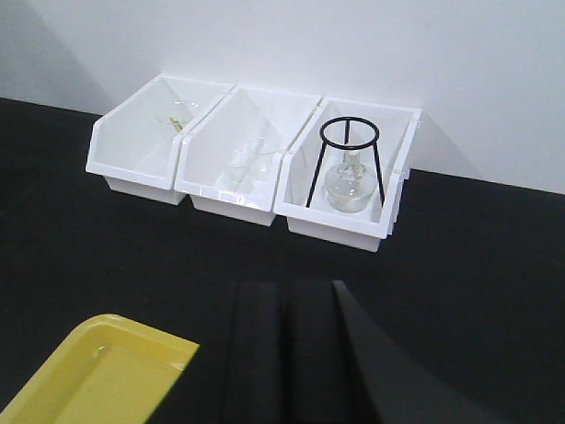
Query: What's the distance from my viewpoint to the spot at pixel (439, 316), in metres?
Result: 0.56 metres
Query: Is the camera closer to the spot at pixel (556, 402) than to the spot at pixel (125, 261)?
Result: Yep
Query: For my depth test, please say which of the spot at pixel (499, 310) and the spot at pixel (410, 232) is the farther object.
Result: The spot at pixel (410, 232)
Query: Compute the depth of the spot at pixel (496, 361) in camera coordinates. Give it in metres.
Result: 0.51 metres
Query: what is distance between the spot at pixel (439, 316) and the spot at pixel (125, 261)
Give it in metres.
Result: 0.42 metres
